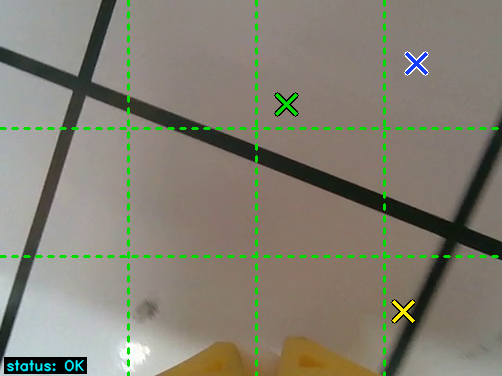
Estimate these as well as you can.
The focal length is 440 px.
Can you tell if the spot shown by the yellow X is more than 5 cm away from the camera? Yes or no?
Yes.
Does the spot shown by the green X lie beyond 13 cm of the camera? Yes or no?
No.
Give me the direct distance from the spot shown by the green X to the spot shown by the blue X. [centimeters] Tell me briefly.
Estimated: 3.1 cm.
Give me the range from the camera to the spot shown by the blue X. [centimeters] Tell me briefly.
9.9 cm or so.
